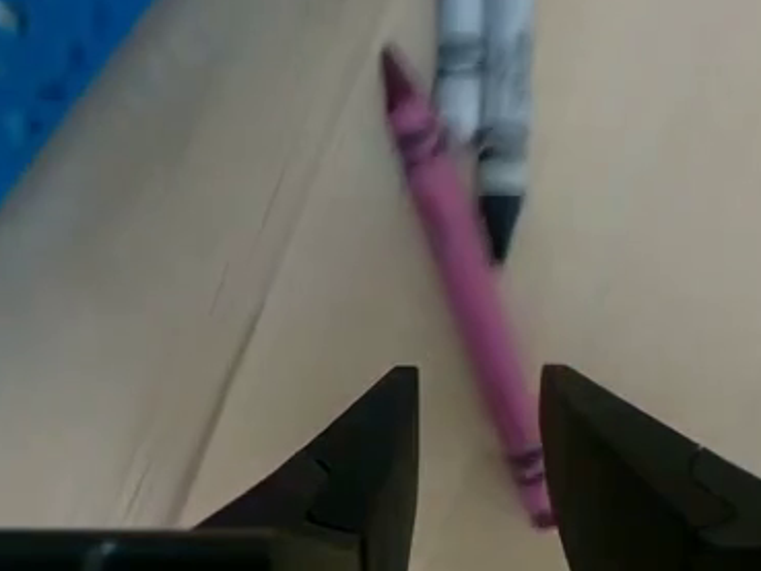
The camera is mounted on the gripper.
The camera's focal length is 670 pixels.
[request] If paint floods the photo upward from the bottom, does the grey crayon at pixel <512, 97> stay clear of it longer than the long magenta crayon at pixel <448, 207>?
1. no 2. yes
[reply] 2. yes
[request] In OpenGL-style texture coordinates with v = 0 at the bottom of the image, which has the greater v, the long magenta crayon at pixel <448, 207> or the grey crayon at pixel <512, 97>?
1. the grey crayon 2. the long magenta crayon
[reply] 1. the grey crayon
